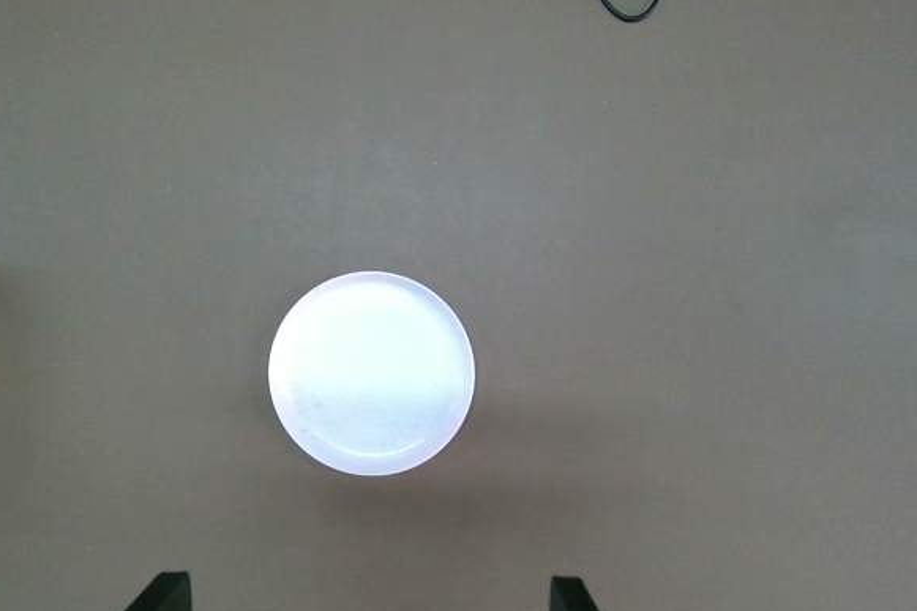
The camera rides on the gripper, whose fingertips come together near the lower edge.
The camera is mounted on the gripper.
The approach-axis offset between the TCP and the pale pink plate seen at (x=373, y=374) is 15.9 inches.
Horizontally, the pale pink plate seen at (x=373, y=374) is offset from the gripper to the left.
